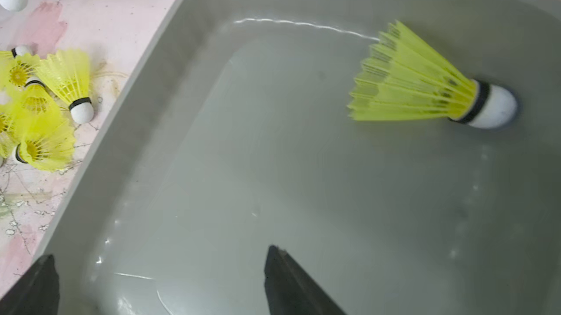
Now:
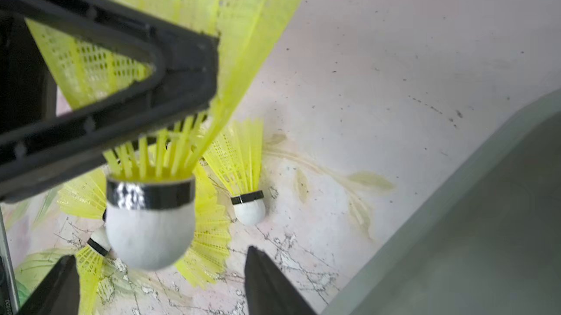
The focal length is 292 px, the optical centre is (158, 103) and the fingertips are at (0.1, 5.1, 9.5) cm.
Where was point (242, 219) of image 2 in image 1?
[78, 122]
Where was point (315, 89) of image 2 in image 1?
[122, 27]
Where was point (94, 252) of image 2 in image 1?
out of view
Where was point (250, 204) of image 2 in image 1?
[79, 106]
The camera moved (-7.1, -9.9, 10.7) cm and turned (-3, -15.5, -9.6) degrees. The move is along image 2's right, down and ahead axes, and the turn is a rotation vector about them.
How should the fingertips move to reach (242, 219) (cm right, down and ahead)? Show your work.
Match in image 1: (78, 122)
Lens distortion: small
Without the rotation = (78, 122) rotated by (3, 15.5, 9.6) degrees = (158, 100)
Shift in y = 100 - 219 = -119 px
Pixels from centre = 100 - 103 = -3 px
Depth = (focal length · move down - pixels from centre · move ahead) / shift = (292 · (-9.9) - (-3) · 10.7) / (-119) = (-2890.8 - (-32.1)) / (-119) = -2858.7 / (-119) = 24.0 cm
Right of the camera ≈ 6.9 cm
Down from the camera ≈ 9.0 cm
From the fingertips = (right, down, depth) - fingertips = (6.9, 9.0, 24.0) - (0.1, 5.1, 9.5) = (6.8, 3.9, 14.5) cm
Between the fingers? no
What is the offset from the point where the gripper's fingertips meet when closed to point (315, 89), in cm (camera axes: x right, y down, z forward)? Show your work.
Match in image 1: (122, 27)
Lens distortion: small
Without the rotation = (122, 27) rotated by (3, 15.5, 9.6) degrees = (216, 11)
Shift in x = 216 - 315 = -99 px
Pixels from centre = 216 - 158 = 58 px
Depth = (focal length · move right - pixels from centre · move ahead) / shift = (292 · (-7.1) - 58 · 10.7) / (-99) = (-2073.2 - 620.6) / (-99) = -2693.8 / (-99) = 27.2 cm
Right of the camera = (x - centre x) · depth / focal length = (315 - 158) · 27.2 / 292 = 14.6 cm
Down from the camera = (y - centre y) · depth / focal length = (89 - 103) · 27.2 / 292 = -1.3 cm
From the fingertips = (right, down, depth) - fingertips = (14.6, -1.3, 27.2) - (0.1, 5.1, 9.5) = (14.5, -6.4, 17.7) cm
Between the fingers? no
